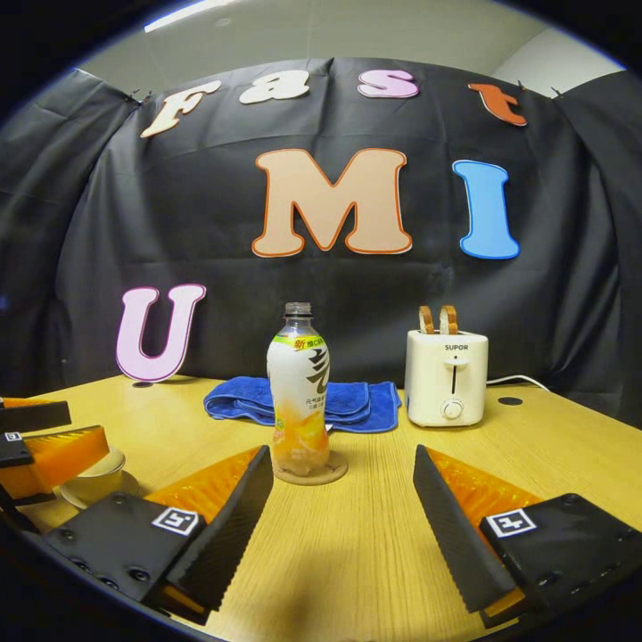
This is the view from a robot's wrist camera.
To remove the white toaster from the shot by discarding one half, right or left, which half goes?
Answer: right
Tap the bottle @ [296, 353] on its left side, camera view. Does the bottle @ [296, 353] end up farther or closer, relative to the white toaster?
Answer: closer
Suppose one were moved onto the camera's line of sight to the other, both keeping their distances. Which of the white toaster or the bottle @ [296, 353] would do the blocking?
Answer: the bottle
If the white toaster gets picked up only if it is not closer to the camera than the bottle @ [296, 353], does the white toaster get picked up?
Answer: yes
